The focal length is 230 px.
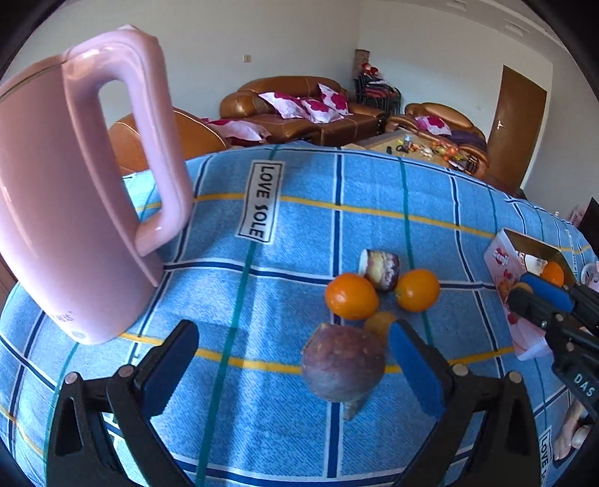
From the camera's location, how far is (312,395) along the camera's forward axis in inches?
5.10

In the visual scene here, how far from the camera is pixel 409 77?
8.586 ft

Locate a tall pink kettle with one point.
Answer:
(70,195)

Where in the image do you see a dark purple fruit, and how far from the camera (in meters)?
[342, 361], 0.108 meters

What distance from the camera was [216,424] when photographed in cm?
10.8

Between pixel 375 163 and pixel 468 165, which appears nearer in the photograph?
pixel 375 163

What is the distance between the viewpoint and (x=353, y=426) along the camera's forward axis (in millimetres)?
113

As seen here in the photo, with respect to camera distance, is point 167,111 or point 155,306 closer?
point 167,111

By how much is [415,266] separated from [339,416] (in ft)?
0.515

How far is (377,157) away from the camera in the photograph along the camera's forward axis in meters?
0.248

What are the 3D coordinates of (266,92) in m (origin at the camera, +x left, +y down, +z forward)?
(0.261, -1.629, 1.855)

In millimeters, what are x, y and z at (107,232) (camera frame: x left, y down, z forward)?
(130, -17, 121)

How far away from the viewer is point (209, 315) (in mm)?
166

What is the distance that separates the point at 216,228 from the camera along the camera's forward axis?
0.221m

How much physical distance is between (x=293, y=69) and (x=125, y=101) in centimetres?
207.0

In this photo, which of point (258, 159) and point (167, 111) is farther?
point (258, 159)

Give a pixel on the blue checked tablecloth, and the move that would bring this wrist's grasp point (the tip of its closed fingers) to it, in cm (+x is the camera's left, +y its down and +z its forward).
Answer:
[299,210], offset (-0.7, -8.0, 9.2)

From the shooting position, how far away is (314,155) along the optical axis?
0.246 metres

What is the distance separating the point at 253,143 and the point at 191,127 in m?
0.414

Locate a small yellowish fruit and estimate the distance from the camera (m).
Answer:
[378, 322], 0.148 m

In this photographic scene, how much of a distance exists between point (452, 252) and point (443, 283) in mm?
50
